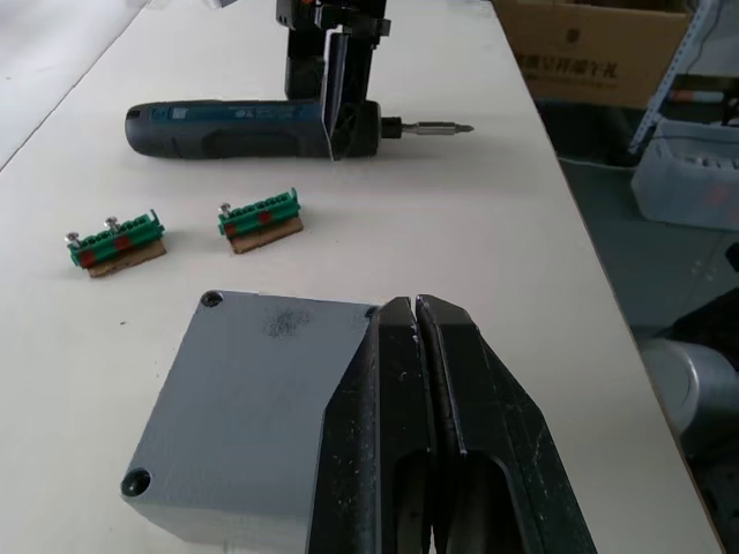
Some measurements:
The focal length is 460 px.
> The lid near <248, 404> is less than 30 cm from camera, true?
yep
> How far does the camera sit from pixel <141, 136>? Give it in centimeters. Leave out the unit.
30.1
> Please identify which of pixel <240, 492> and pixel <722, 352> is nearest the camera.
pixel <240, 492>
